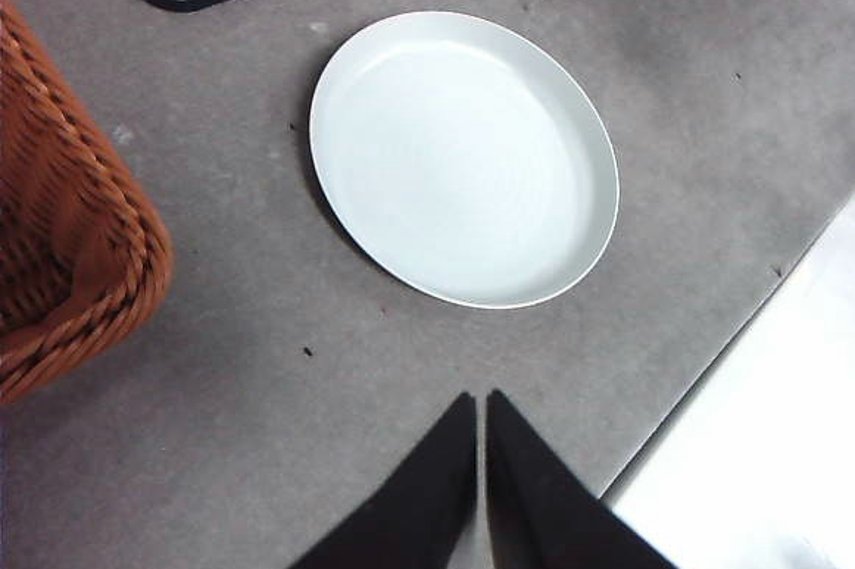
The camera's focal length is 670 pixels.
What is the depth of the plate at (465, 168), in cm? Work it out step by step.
Real size ~ 18.7 cm
Edges: (347, 42), (581, 276)
Size in pixels = sqrt((581 - 347)**2 + (276 - 42)**2) = 331 px
Distance from the camera = focal length * real size / size in pixels = 670 * 18.7 / 331 = 37.9 cm
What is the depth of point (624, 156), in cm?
44.7
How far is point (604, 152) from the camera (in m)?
0.420
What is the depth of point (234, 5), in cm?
37.3
